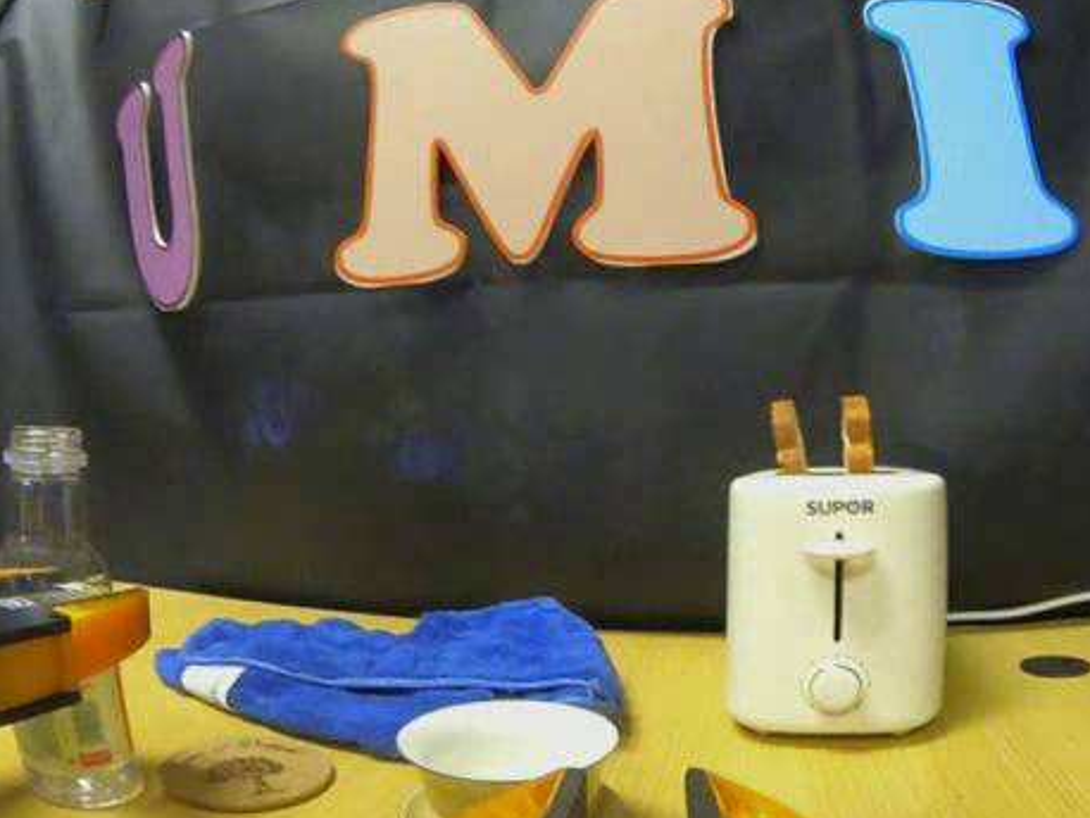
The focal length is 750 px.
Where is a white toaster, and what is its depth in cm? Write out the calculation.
Location: (838, 538)
Opposite edges: (727, 600), (946, 600)
Size in pixels = 946 - 727 = 219 px
Real size ~ 12.6 cm
Depth = focal length * real size / size in pixels = 750 * 12.6 / 219 = 43.2 cm
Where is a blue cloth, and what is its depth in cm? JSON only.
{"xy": [329, 681], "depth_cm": 44.0}
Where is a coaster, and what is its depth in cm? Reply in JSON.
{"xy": [246, 776], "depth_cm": 33.0}
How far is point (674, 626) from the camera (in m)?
0.691
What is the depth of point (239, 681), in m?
0.438
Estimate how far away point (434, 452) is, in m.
0.687
